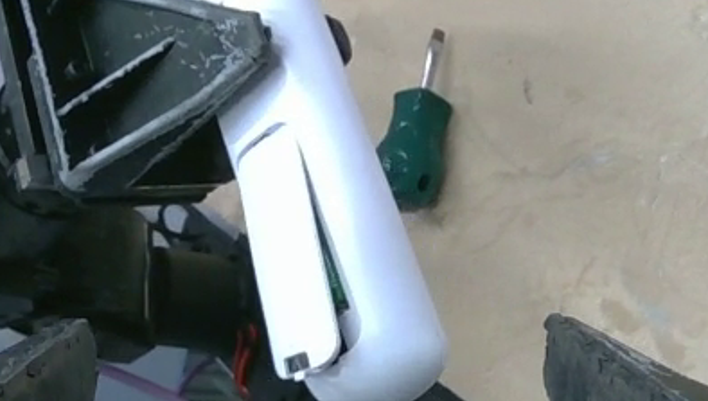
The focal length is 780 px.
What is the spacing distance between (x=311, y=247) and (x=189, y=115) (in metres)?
0.052

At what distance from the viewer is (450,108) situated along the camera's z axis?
39.4 cm

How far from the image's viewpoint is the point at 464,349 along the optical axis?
36.1 cm

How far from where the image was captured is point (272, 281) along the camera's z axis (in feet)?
0.655

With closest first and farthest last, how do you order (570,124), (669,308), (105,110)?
(105,110), (669,308), (570,124)

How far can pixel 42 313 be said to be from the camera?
39.7 centimetres

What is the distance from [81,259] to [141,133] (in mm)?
212

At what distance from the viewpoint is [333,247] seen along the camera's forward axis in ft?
0.635

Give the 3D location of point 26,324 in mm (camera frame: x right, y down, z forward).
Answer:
(-173, 65, 404)

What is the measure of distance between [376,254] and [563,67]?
194 mm

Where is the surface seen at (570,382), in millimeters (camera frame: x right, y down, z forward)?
(36, 30, 131)

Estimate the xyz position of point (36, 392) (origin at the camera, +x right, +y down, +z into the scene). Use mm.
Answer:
(-47, 29, 114)

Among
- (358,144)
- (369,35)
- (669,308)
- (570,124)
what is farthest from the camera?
(369,35)

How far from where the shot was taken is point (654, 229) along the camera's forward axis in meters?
0.299

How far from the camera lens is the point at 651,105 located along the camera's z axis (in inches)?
12.23

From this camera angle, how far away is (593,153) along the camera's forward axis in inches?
12.88

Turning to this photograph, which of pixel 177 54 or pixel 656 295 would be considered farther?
pixel 656 295

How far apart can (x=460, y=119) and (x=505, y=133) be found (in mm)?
32

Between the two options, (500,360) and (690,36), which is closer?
(690,36)

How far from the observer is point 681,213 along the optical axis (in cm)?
29.2

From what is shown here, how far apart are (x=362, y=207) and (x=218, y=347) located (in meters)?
0.319

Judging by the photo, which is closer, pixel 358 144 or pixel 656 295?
pixel 358 144
